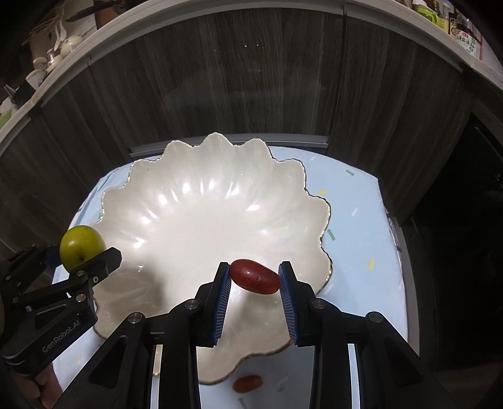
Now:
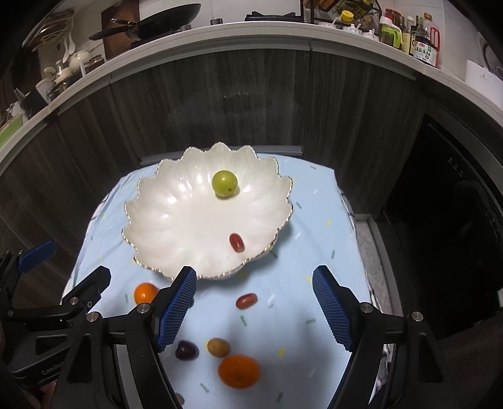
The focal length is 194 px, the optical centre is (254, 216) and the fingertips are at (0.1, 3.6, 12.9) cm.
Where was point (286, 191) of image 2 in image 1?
[319, 223]
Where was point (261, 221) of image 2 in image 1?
[274, 262]
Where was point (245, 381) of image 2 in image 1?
out of view
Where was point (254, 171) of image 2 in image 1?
[266, 181]
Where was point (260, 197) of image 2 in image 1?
[274, 222]
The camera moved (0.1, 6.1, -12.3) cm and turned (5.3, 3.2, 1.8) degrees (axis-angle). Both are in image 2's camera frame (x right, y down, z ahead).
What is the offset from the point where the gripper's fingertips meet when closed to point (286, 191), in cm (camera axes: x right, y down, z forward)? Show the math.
In image 1: (319, 223)
Lens distortion: small
With the camera's turn undone = (319, 223) rotated by (-5.3, -3.2, -1.8) degrees = (308, 239)
Disparity in y = 239 - 191 = 48 px
Pixels from centre = 239 - 216 = 23 px
Depth = (focal length × move down - pixels from centre × move ahead) / disparity = (194 × 6.1 - 23 × (-12.3)) / 48 = (1183.4 - (-282.9)) / 48 = 1466.3 / 48 = 30.5 cm
Right of the camera ≈ 5.2 cm
Down from the camera ≈ -4.0 cm
From the fingertips = (right, down, depth) - fingertips = (5.2, -4.0, 30.5) - (0.1, 3.6, 12.9) = (5.1, -7.6, 17.6) cm
Between the fingers? no
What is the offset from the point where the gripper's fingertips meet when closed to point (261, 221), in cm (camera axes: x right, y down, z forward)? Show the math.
In image 1: (274, 262)
Lens distortion: small
With the camera's turn undone = (274, 262) rotated by (-5.3, -3.2, -1.8) degrees = (265, 281)
Disparity in y = 281 - 221 = 60 px
Pixels from centre = 281 - 216 = 65 px
Depth = (focal length × move down - pixels from centre × move ahead) / disparity = (194 × 6.1 - 65 × (-12.3)) / 60 = (1183.4 - (-799.5)) / 60 = 1982.9 / 60 = 33.0 cm
Right of the camera = (x - centre x) × depth / focal length = (261 - 254) × 33.0 / 194 = 1.2 cm
Down from the camera = (y - centre y) × depth / focal length = (221 - 216) × 33.0 / 194 = 0.9 cm
From the fingertips = (right, down, depth) - fingertips = (1.2, 0.9, 33.0) - (0.1, 3.6, 12.9) = (1.1, -2.7, 20.1) cm
Between the fingers? no
